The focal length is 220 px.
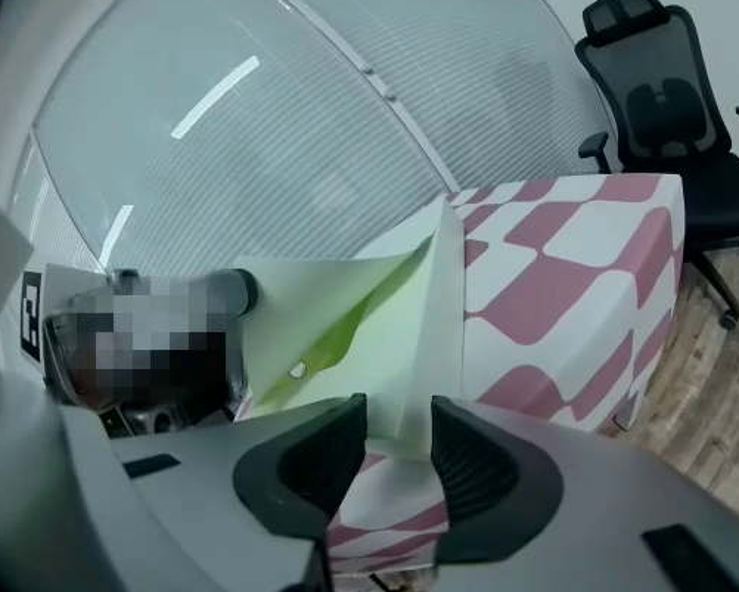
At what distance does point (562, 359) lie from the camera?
0.10m

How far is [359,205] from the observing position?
25.39 inches

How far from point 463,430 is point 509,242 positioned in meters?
0.22

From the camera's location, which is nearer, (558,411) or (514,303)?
(558,411)

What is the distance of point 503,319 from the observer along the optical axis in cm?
16.0

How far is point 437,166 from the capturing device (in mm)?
608

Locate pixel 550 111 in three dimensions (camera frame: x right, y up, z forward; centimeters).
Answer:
(71.5, 75.5, 55.8)

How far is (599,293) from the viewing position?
10.6cm

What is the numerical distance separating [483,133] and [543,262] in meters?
0.70

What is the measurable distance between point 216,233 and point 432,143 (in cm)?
72.3

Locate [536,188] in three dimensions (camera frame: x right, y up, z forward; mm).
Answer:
(240, 158, 251)

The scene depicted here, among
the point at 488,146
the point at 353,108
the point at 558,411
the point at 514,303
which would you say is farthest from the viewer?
the point at 488,146

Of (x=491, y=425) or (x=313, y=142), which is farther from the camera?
(x=313, y=142)

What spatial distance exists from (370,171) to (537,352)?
0.65 meters

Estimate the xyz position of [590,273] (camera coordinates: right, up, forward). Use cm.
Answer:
(16.4, 1.5, 11.9)

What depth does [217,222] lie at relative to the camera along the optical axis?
23.82 inches

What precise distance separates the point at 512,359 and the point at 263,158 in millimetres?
742

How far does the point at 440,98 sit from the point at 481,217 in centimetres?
54.6

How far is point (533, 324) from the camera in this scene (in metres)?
0.14

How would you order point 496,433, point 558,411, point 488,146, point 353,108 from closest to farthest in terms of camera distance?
point 496,433
point 558,411
point 353,108
point 488,146

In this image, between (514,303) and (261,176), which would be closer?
(514,303)

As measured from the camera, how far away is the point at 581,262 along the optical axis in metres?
0.13

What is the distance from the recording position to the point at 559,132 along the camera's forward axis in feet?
1.94
